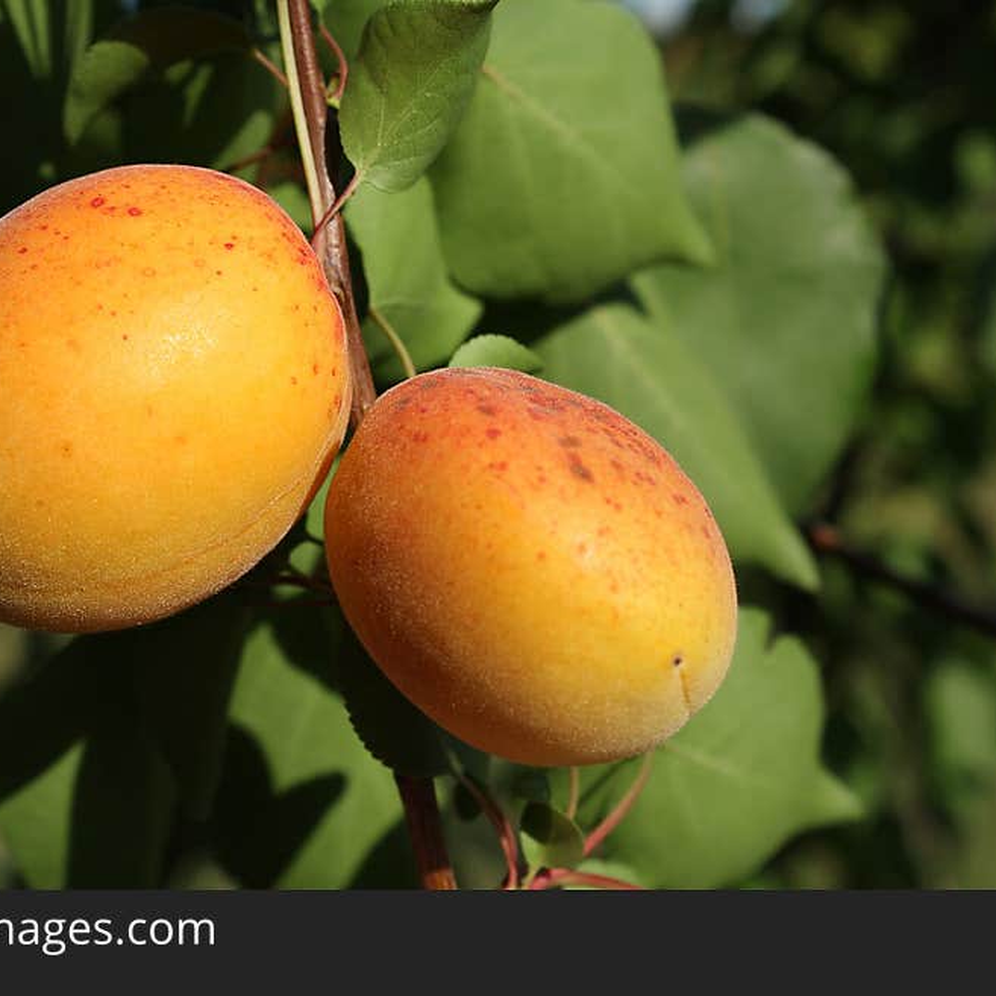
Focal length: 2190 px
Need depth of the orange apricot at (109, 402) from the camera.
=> Around 8 in
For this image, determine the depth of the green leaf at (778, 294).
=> Around 13 in
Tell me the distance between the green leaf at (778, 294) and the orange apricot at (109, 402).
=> Around 6 in
